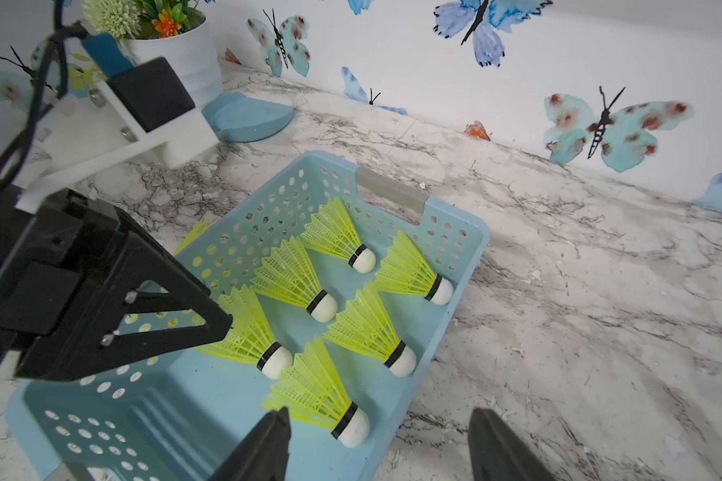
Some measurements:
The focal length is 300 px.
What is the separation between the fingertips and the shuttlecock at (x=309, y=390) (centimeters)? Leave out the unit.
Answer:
15.5
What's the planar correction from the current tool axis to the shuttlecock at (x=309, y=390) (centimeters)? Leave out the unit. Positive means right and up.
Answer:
(-5.1, -10.2)
